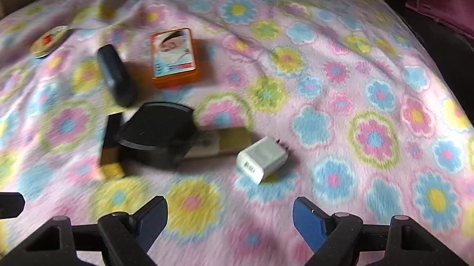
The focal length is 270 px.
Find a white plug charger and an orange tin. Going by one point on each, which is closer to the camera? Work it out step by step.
White plug charger: pixel (262, 159), depth ≈ 25.5 cm
Orange tin: pixel (174, 58), depth ≈ 32.4 cm
Depths: 25.5 < 32.4
Closer: white plug charger
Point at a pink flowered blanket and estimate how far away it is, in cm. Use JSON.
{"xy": [335, 58], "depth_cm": 36.9}
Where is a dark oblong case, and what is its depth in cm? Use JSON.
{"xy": [115, 75], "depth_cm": 28.1}
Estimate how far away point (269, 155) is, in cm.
26.0
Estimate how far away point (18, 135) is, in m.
0.254
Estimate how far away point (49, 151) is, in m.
0.250
